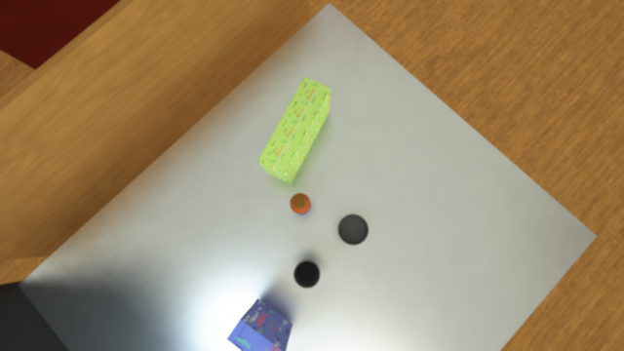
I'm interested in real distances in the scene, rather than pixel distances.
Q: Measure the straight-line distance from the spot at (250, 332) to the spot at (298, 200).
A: about 31.2 centimeters
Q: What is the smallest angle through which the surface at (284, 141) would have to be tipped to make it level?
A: about 0 degrees
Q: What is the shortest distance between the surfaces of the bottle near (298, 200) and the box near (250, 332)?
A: about 25.2 centimeters
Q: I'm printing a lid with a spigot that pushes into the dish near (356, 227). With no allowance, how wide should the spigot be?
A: about 8.1 centimeters
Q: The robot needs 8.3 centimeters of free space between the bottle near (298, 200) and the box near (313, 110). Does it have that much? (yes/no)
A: no
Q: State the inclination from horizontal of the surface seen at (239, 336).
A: about 0 degrees
